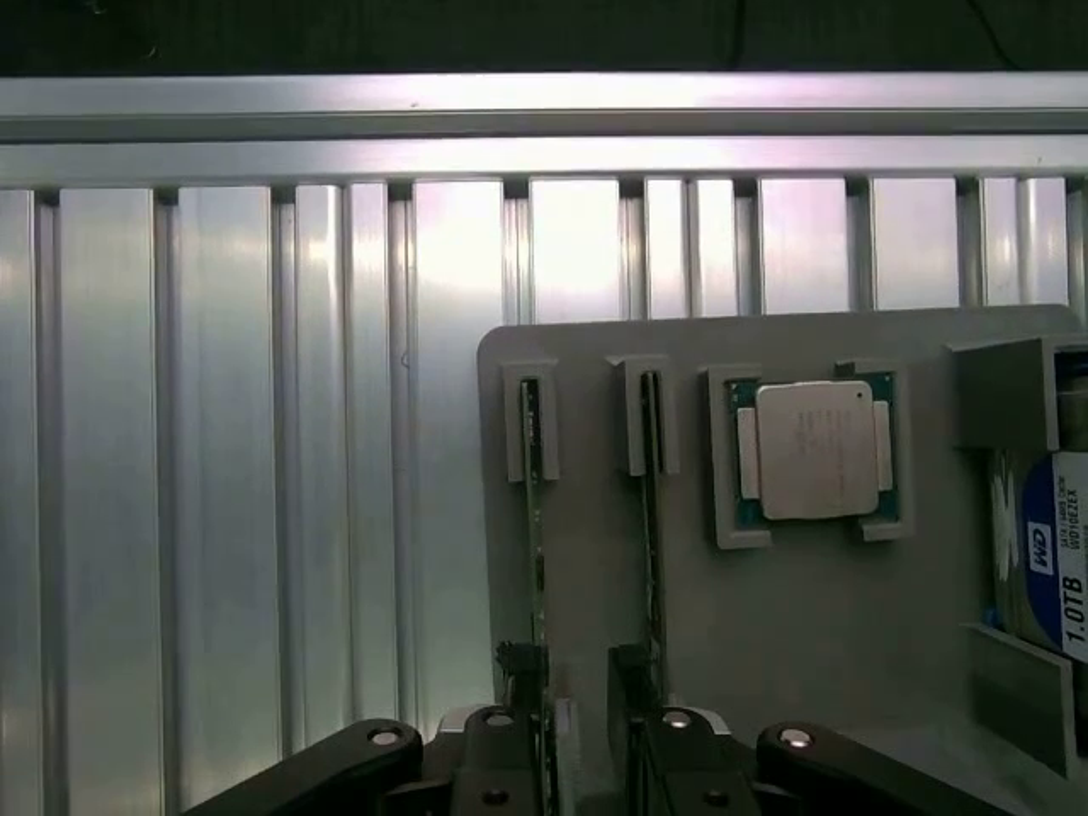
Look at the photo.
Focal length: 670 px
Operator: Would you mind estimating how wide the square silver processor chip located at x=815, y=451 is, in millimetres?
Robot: It measures about 38 millimetres.
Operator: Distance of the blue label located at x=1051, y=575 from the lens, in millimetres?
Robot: Roughly 195 millimetres from the viewpoint.
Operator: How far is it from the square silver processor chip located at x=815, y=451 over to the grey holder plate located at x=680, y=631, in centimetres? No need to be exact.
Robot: Around 7 centimetres, point to point.
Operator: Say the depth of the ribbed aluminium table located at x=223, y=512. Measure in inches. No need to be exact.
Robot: The ribbed aluminium table located at x=223, y=512 sits about 9 inches away.
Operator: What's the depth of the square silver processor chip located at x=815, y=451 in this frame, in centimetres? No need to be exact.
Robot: Around 21 centimetres.
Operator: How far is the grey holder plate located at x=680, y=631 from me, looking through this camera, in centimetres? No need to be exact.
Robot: It's 22 centimetres away.
